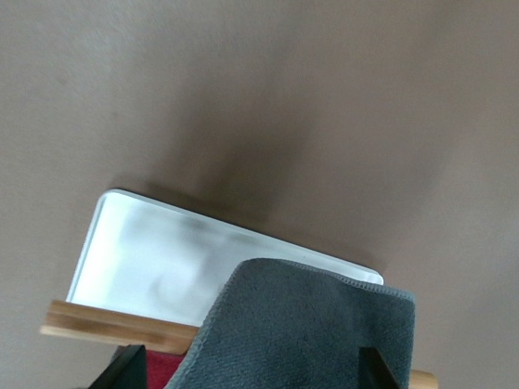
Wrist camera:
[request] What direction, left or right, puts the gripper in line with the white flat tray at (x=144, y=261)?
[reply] left
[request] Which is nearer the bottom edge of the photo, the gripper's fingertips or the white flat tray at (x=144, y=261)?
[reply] the gripper's fingertips
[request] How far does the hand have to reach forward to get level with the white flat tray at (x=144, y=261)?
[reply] 100 mm
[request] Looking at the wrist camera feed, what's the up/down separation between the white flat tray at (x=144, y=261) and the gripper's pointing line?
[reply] up: 22 mm
